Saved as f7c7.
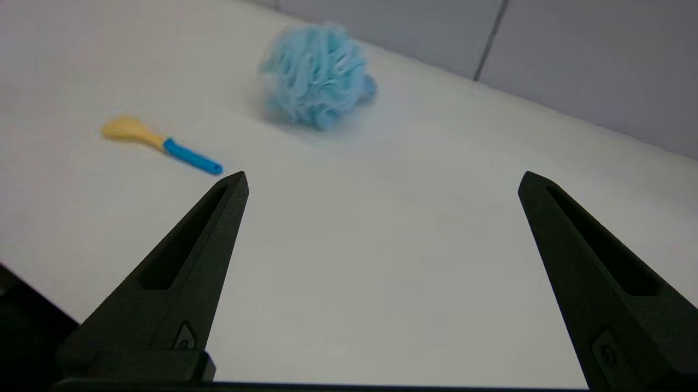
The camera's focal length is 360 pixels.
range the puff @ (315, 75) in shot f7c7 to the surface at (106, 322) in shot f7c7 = 42.5 centimeters
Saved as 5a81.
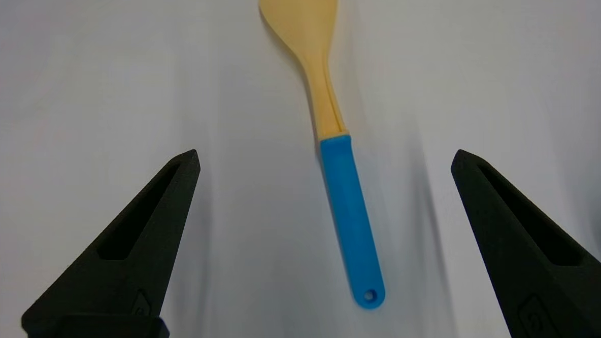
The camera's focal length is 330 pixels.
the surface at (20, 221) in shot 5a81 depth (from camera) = 16.1 centimeters
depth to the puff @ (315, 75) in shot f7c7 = 44.6 centimeters
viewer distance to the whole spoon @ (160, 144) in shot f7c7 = 43.6 centimeters
